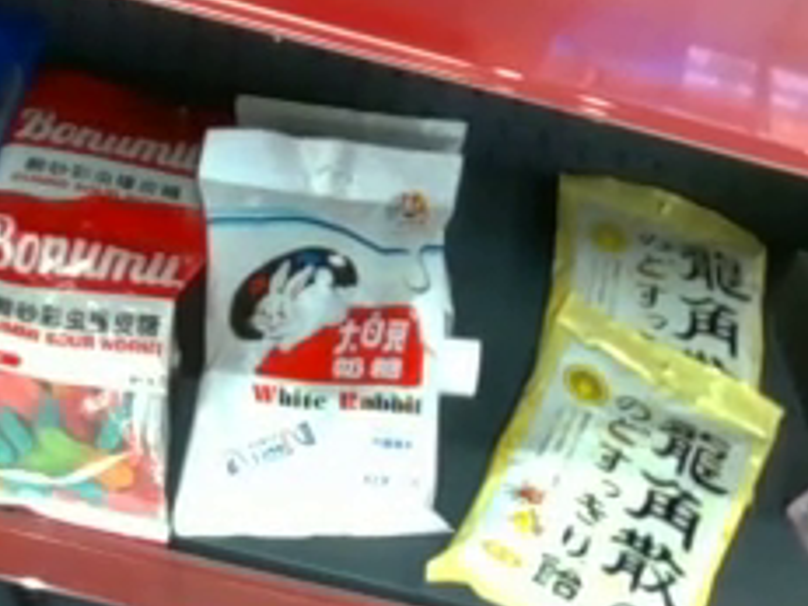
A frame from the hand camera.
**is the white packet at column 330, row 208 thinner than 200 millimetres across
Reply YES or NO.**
YES

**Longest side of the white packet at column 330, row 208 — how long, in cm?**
21.5 centimetres

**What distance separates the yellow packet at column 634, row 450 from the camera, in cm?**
62.0 centimetres

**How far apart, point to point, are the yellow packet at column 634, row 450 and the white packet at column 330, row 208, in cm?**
21.0 centimetres

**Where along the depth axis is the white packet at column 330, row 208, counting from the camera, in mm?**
626 millimetres

